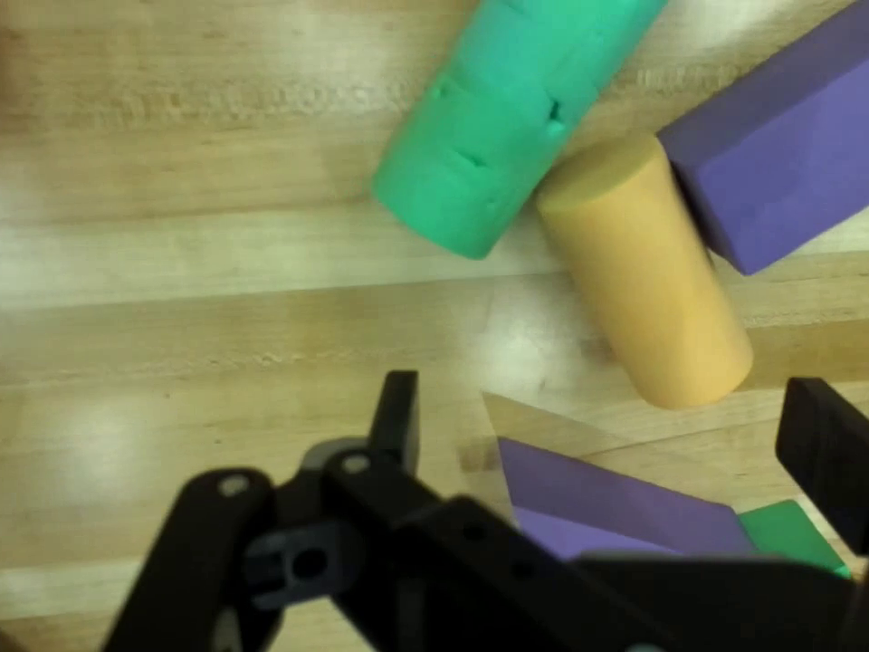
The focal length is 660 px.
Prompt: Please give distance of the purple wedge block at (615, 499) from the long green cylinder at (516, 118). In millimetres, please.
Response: 141mm

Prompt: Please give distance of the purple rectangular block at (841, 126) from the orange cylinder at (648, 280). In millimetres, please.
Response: 58mm

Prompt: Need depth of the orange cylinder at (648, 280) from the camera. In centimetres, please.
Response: 17.5cm

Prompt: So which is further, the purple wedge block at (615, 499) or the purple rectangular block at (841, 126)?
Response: the purple wedge block

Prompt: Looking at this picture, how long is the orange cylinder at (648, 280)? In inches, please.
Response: 3.2in

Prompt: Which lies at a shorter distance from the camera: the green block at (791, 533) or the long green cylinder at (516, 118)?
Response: the long green cylinder

